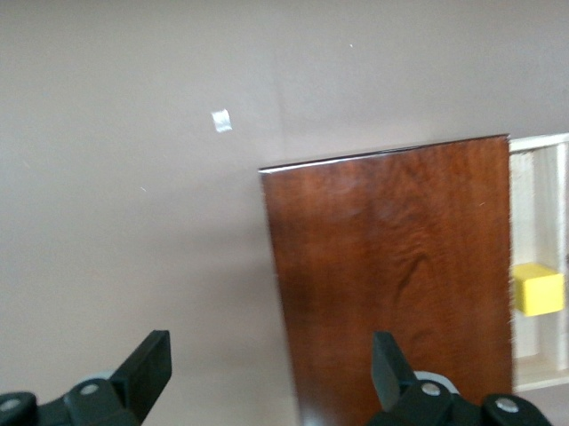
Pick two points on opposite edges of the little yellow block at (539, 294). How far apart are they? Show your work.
True size ≈ 6.9 cm
Edges: (538, 264), (541, 314)
Size in pixels = √((541 - 538)² + (314 - 264)²) = 50 px
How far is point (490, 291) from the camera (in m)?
0.377
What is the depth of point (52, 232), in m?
0.560
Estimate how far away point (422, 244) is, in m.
0.365
